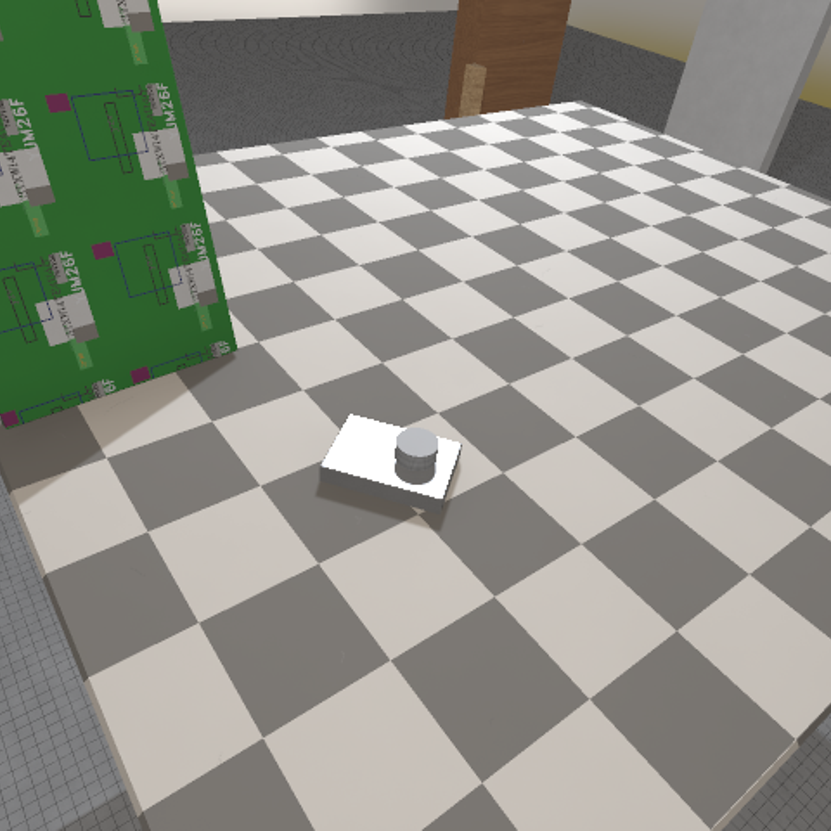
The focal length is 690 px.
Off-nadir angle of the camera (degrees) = 50
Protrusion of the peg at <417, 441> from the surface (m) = 0.010
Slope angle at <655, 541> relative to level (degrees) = 0
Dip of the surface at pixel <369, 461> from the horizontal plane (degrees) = 0
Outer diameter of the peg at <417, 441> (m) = 0.021
